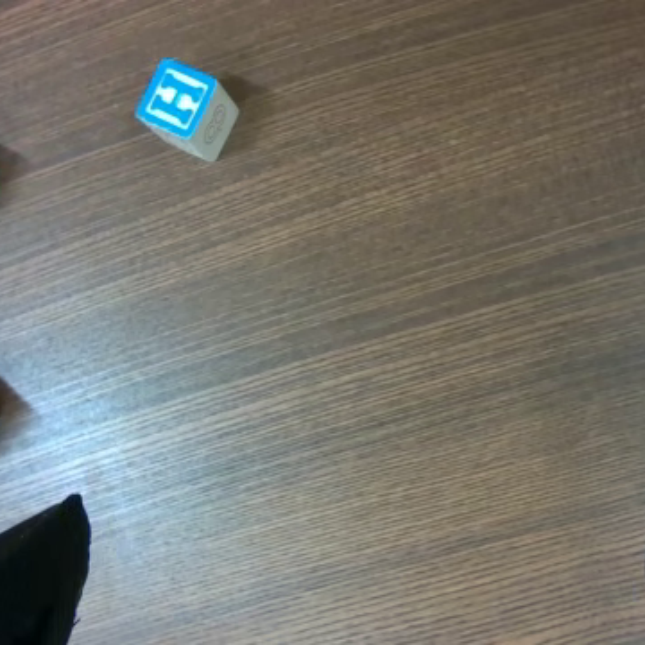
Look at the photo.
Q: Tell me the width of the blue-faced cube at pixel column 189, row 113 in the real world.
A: ~1.6 in
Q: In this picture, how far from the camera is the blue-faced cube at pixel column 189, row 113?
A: ~10.2 in
